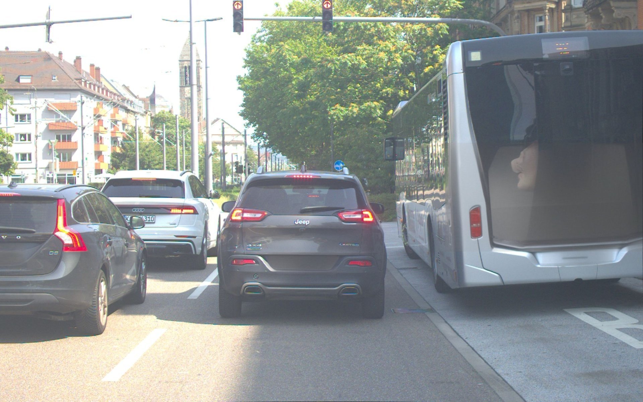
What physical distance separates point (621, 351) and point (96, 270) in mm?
4843

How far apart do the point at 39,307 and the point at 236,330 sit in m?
2.18

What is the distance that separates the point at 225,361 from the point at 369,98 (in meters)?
65.0

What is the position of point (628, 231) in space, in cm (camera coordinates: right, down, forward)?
(327, 36, 1213)

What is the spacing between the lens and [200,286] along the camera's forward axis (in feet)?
53.7

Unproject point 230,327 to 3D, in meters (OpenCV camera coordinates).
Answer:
(-0.93, 1.35, 12.00)

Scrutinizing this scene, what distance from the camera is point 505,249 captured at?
1215 centimetres

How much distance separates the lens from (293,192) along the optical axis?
12127 millimetres

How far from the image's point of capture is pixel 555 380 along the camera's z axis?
29.1ft

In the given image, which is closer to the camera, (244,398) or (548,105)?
(244,398)

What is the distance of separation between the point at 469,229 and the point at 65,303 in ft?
14.2

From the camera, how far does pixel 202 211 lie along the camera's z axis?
61.0 feet

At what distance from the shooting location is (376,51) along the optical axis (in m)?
67.5

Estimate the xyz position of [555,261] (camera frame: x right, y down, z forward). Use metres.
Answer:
(2.51, 0.68, 12.18)

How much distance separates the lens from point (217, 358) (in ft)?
32.9

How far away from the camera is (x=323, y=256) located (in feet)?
39.1

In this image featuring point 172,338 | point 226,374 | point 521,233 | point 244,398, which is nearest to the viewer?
point 244,398

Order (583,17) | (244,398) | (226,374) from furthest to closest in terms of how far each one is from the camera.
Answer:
(583,17), (226,374), (244,398)

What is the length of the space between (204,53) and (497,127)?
129 ft

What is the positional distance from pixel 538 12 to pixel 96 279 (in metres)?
60.3

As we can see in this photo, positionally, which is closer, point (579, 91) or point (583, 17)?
point (579, 91)

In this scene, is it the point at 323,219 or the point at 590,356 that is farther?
the point at 323,219

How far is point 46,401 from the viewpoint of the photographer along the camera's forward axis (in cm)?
798
